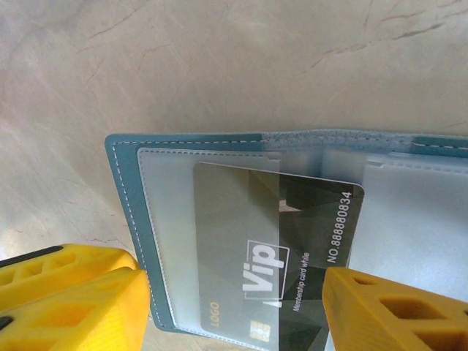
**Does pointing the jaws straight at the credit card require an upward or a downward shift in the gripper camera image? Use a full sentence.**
In the wrist camera frame, the gripper points at the credit card by going up.

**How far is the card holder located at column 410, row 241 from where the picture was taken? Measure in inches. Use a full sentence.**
The depth at the card holder located at column 410, row 241 is 3.4 inches.

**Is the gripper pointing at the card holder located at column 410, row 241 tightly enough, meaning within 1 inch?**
No.

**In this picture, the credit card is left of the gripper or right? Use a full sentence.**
Relative to my fingers, the credit card is on my right.

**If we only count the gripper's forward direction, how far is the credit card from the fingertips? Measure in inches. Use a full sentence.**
The axial distance from the jaws to the credit card is 0.5 inches.

